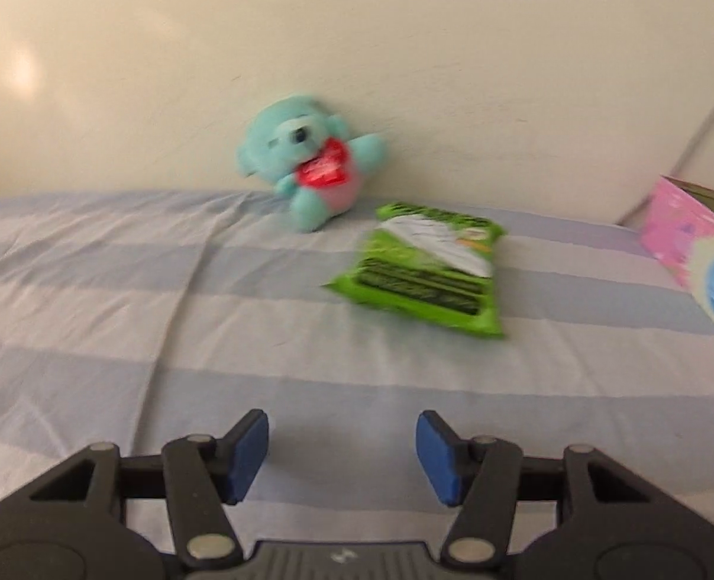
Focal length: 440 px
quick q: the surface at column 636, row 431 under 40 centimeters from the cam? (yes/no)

yes

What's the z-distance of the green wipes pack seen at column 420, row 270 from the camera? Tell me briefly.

About 22.9 centimeters from the camera.

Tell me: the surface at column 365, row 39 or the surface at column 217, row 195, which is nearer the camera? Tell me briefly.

The surface at column 365, row 39 sits closer.

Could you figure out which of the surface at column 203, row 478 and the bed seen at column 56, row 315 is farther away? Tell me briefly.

the bed seen at column 56, row 315

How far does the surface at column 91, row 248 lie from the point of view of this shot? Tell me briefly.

27.6 centimeters from the camera.

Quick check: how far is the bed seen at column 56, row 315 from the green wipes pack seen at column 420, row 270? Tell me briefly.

It comes to 20.7 centimeters.

